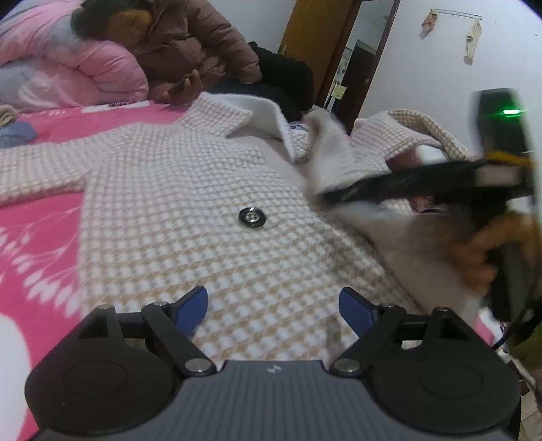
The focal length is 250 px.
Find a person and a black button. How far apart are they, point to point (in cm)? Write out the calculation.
Person: at (190, 51), depth ≈ 61.5 cm
Black button: at (251, 217), depth ≈ 25.1 cm
Offset across the image ≈ 60.5 cm
Depth offset = 61.5 - 25.1 = 36.4 cm
Distance = sqrt(offset across the image^2 + depth offset^2) = sqrt(60.5^2 + 36.4^2) = 70.6 cm
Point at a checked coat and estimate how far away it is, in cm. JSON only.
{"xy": [190, 217], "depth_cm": 22.4}
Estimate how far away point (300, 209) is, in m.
0.291
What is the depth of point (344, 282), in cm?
20.3
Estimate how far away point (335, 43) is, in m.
2.040
